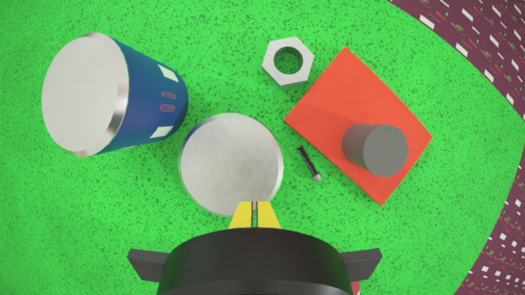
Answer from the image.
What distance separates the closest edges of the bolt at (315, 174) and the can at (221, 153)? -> 14 millimeters
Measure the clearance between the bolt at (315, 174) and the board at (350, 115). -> 6 millimeters
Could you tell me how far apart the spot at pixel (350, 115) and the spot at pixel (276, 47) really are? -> 85 millimeters
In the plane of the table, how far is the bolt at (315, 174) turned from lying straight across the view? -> 58°
